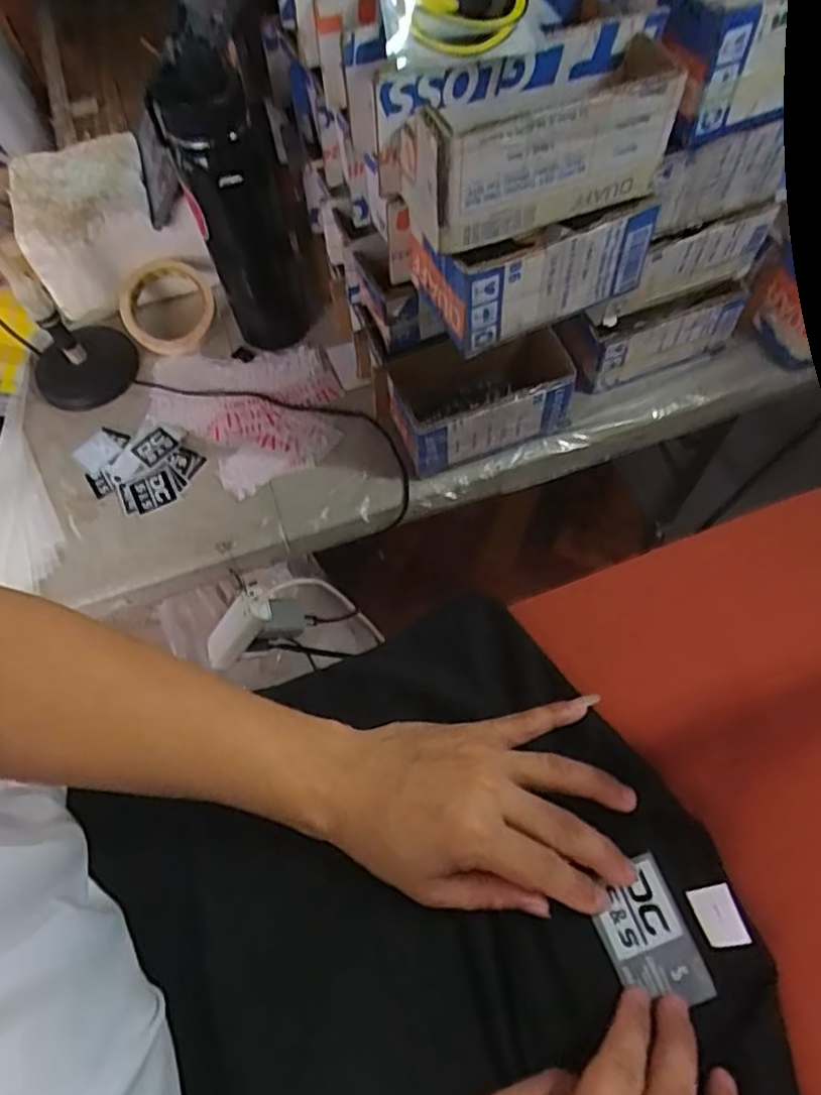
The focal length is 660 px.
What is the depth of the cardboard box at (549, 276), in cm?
46.1
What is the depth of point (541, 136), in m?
0.358
